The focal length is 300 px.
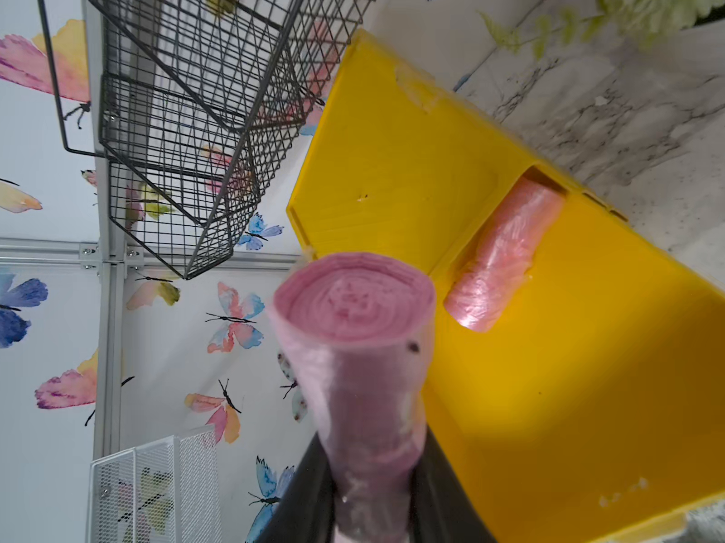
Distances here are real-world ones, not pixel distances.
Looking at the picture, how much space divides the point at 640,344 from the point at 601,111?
10.02 inches

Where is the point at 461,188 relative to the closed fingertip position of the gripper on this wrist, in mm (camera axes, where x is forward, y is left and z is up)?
(79, -56, 95)

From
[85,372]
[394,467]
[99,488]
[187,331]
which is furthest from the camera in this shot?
[187,331]

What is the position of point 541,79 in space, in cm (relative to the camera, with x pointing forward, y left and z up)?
(35.1, -20.9, 20.9)

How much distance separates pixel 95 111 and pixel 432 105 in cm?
32.7

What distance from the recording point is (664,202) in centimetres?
26.9

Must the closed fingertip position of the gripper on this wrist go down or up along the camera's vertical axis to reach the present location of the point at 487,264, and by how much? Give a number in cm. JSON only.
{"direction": "up", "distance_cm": 5.4}

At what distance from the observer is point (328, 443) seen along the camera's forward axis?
7.0 centimetres

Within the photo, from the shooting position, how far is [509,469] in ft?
0.711

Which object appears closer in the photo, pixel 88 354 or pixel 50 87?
pixel 50 87

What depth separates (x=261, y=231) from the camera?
2.085 ft

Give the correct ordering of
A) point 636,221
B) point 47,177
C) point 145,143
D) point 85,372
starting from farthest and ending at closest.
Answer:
point 85,372 → point 47,177 → point 145,143 → point 636,221

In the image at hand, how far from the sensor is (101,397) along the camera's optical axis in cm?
47.2

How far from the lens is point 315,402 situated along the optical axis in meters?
0.068

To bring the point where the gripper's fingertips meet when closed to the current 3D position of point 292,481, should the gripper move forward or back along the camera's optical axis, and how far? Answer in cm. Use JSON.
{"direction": "back", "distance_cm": 2.4}

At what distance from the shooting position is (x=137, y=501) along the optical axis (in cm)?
44.2

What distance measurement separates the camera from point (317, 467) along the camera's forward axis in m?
0.075

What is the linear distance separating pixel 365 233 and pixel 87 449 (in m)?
0.545

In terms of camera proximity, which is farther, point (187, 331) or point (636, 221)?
point (187, 331)

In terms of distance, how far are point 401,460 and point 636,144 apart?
14.36 inches

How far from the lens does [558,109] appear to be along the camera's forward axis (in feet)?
1.109

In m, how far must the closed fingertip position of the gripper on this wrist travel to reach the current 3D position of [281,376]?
0.638

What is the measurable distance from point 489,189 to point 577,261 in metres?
0.079

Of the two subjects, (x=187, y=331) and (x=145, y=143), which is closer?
(x=145, y=143)

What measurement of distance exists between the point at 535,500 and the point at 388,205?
0.210m

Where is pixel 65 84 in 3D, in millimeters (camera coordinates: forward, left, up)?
(295, 288, 169)

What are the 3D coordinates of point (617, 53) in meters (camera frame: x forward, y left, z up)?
(0.297, -0.252, 0.201)
